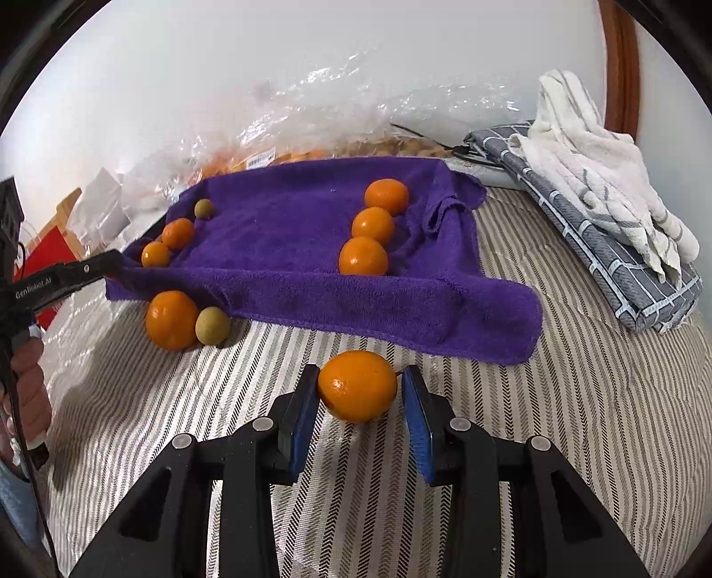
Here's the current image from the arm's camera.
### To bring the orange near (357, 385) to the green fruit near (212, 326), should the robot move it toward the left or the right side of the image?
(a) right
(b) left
b

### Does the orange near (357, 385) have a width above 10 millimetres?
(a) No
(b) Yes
b

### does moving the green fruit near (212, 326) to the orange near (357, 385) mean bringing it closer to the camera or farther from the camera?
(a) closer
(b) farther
a

